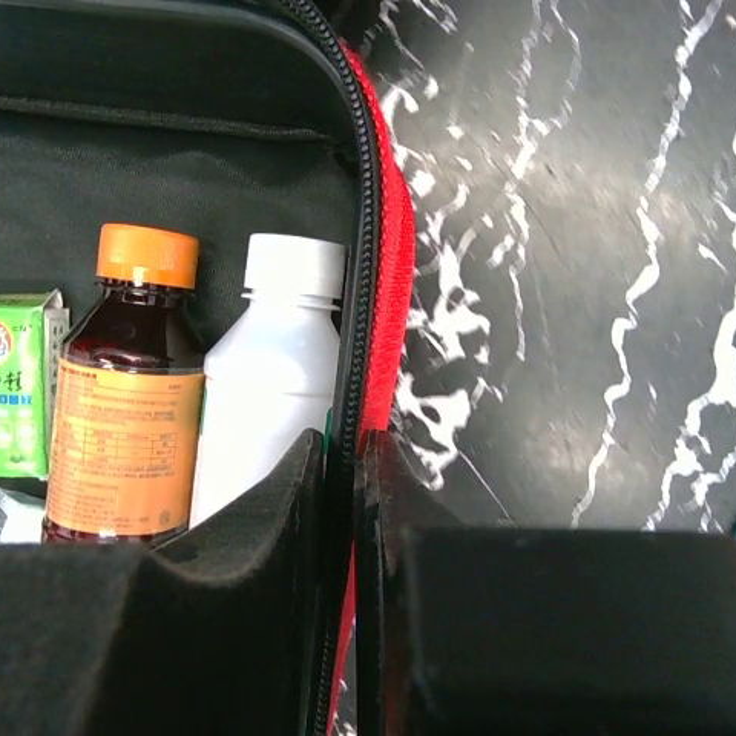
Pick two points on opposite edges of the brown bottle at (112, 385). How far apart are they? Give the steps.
Actual span ≈ 3.9 cm
Opposite edges: (59, 380), (201, 394)
Span in pixels = √((201 - 59)² + (394 - 380)²) = 143 px
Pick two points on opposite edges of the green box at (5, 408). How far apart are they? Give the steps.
Actual span ≈ 5.8 cm
Opposite edges: (2, 295), (8, 476)
Span in pixels = √((8 - 2)² + (476 - 295)²) = 181 px
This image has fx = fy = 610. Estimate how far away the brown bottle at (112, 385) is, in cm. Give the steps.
Depth = focal length × actual span / span in pixels = 610 × 3.9 / 143 = 16.6 cm
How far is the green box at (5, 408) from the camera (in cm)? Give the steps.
Depth = focal length × actual span / span in pixels = 610 × 5.8 / 181 = 19.5 cm
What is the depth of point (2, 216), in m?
0.203
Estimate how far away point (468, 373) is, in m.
0.219
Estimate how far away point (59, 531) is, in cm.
16.9
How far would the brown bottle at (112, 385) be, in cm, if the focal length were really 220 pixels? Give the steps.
Depth = focal length × actual span / span in pixels = 220 × 3.9 / 143 = 6.0 cm
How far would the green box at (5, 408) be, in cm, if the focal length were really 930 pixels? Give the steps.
Depth = focal length × actual span / span in pixels = 930 × 5.8 / 181 = 29.8 cm
